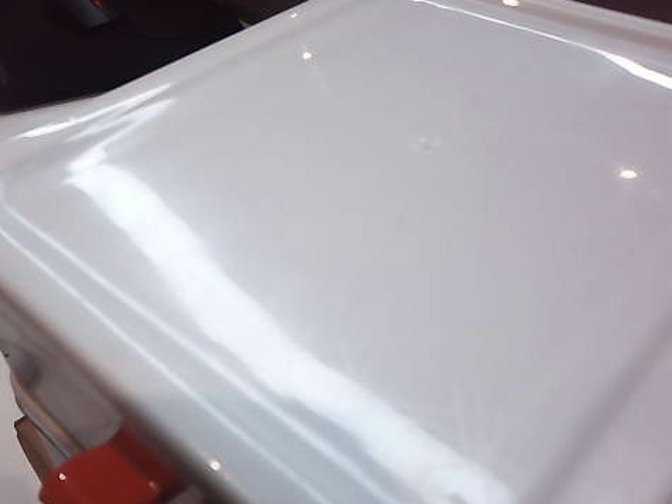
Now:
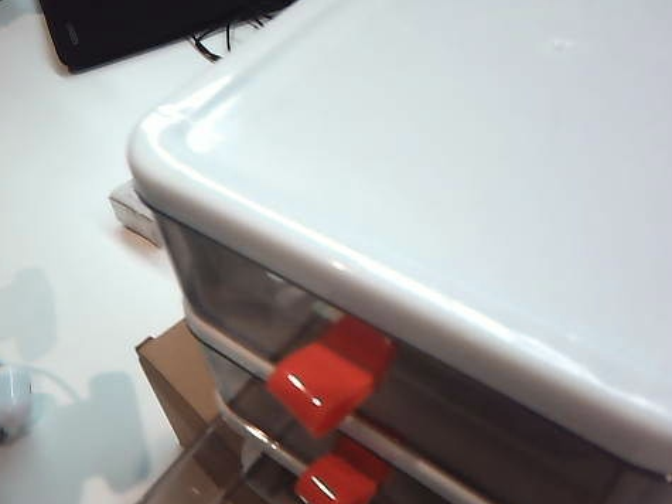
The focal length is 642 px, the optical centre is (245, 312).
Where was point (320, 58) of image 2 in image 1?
[201, 126]
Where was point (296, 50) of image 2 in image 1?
[176, 114]
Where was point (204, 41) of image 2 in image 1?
hidden
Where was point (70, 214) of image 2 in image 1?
out of view
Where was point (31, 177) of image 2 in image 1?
out of view
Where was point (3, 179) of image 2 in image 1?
out of view
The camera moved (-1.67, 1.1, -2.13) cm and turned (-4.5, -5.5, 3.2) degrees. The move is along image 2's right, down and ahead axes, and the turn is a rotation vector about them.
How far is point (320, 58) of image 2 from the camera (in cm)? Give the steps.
Same point in image 1: (201, 126)
Lens distortion: small
With the camera's turn undone = (201, 126) rotated by (4.5, 5.5, -3.2) degrees = (250, 72)
Parallax in x = 250 - 320 = -70 px
Pixels from centre = 250 - 245 = 5 px
Depth = (focal length · move right - pixels from centre · move ahead) / parallax = (642 · (-1.67) - 5 · (-2.13)) / (-70) = (-1072.14 - (-10.65)) / (-70) = -1061.49 / (-70) = 15.2 cm
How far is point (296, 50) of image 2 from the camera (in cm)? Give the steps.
Same point in image 1: (176, 114)
Lens distortion: small
With the camera's turn undone = (176, 114) rotated by (4.5, 5.5, -3.2) degrees = (224, 61)
Parallax in x = 224 - 296 = -72 px
Pixels from centre = 224 - 245 = -21 px
Depth = (focal length · move right - pixels from centre · move ahead) / parallax = (642 · (-1.67) - (-21) · (-2.13)) / (-72) = (-1072.14 - 44.73) / (-72) = -1116.87 / (-72) = 15.5 cm
